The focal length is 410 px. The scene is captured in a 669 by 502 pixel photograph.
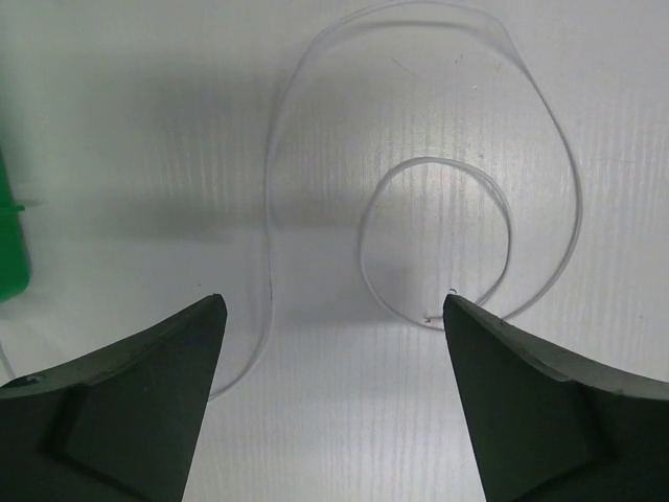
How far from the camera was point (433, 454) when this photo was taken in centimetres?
19.5

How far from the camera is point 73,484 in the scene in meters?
0.069

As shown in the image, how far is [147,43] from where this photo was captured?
15.3cm

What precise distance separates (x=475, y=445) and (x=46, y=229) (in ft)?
0.594

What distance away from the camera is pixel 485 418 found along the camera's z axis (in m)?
0.109

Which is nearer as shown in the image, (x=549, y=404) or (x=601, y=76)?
(x=549, y=404)

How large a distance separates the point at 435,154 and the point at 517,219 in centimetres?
4.4

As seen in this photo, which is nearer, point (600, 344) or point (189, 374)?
point (189, 374)

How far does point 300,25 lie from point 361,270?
3.84 inches

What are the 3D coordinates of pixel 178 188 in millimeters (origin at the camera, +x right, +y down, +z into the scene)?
(-64, -28, 165)

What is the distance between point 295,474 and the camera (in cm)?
19.7

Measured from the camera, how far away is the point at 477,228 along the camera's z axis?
0.169 m

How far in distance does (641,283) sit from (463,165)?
95 mm

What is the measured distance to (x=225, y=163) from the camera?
16.3 centimetres

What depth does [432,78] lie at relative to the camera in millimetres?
157

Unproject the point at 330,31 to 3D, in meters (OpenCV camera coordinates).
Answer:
(-0.002, -0.085, 0.153)

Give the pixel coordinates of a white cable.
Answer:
(269,178)

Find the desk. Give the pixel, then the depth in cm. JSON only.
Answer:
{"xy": [127, 116], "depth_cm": 15.9}

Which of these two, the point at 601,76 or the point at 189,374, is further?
the point at 601,76
